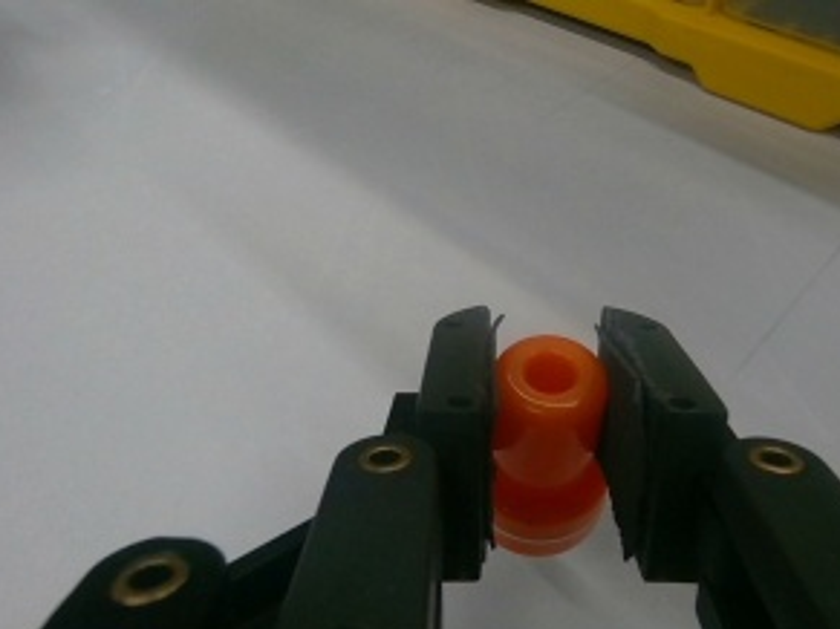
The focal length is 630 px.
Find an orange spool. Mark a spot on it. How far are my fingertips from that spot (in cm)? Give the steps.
Where the fingertips would meet: at (544, 382), depth ≈ 11.2 cm
Orange spool: at (544, 434), depth ≈ 9.3 cm
Ahead = object depth − fingertip depth = 9.3 − 11.2 = -1.9 cm
Right of the fingertips ≈ -0.2 cm
Down from the fingertips ≈ 0.7 cm
Straight-line distance = √(ahead² + right² + down²) = √((-1.9)² + (-0.2)² + 0.7²) = 2.0 cm
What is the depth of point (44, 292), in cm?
19.1
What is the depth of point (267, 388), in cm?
16.8
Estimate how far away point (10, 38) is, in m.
0.299
